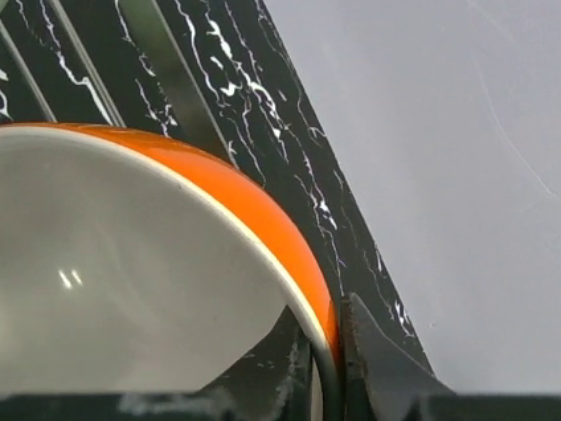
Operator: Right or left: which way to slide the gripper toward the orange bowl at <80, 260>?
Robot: Left, no doubt.
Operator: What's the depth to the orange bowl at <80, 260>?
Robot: The camera is 6.0 inches from the orange bowl at <80, 260>.
